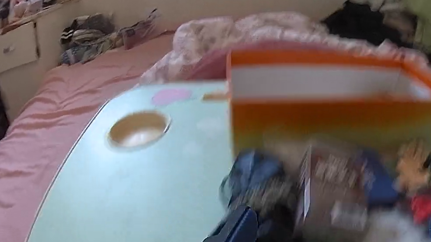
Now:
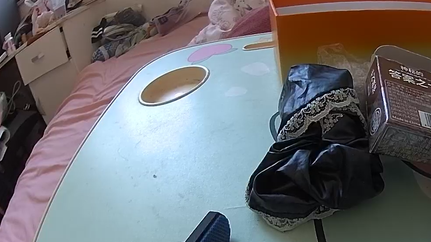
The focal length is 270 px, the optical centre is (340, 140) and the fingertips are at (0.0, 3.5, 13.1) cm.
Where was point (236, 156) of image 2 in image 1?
[192, 215]
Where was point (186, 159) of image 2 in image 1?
[150, 213]
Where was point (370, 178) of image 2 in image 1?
out of view
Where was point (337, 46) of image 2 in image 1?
[281, 128]
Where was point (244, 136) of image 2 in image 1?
[199, 197]
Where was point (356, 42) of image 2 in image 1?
[299, 121]
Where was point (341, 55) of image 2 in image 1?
[283, 138]
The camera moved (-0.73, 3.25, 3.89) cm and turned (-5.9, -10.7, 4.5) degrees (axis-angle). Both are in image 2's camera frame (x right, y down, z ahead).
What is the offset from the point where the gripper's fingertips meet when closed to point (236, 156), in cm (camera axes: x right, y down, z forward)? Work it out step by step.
Match in image 1: (192, 215)
Lens distortion: too large to triangulate
Depth ≈ 14.8 cm
Right of the camera ≈ -6.1 cm
Down from the camera ≈ 0.9 cm
Offset = (right, down, depth) − fingertips = (-6.1, 0.9, 14.8) − (0.0, 3.5, 13.1) = (-6.1, -2.6, 1.7) cm
Would closing now pinch that exact spot? no
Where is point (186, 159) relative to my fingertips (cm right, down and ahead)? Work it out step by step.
Match in image 1: (150, 213)
Lens distortion: too large to triangulate
Depth ≈ 14.4 cm
Right of the camera ≈ -9.3 cm
Down from the camera ≈ 1.2 cm
Offset = (right, down, depth) − fingertips = (-9.3, 1.2, 14.4) − (0.0, 3.5, 13.1) = (-9.3, -2.3, 1.3) cm
Would closing now pinch that exact spot? no
